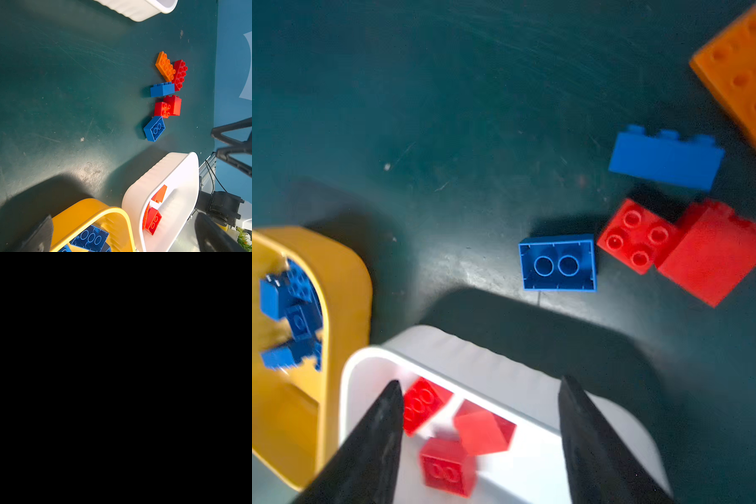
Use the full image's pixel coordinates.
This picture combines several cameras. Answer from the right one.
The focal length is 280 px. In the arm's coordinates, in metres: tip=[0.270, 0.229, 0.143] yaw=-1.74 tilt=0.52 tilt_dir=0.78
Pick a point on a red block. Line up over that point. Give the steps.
Red block: at (713, 253)
Going straight down, the gripper lands at: (539, 282)
Offset right in the image ~ 0.089 m
Offset up in the image ~ 0.030 m
Image right, in the arm's axes = (cos(yaw), sin(yaw)) = (cos(-1.74), sin(-1.74)) = (-0.168, -0.986)
Image up, in the arm's axes = (-sin(yaw), cos(yaw)) = (0.986, -0.168)
Move = offset right * image right + offset up * image up = 0.089 * (-0.168, -0.986) + 0.030 * (0.986, -0.168) = (0.015, -0.093) m
Goal = tip + move = (0.270, 0.229) + (0.015, -0.093) = (0.285, 0.136) m
Length of the move = sqrt(0.015**2 + (-0.093)**2) = 0.094 m
Already lined up (within 0.02 m)? 0.094 >= 0.02, so no
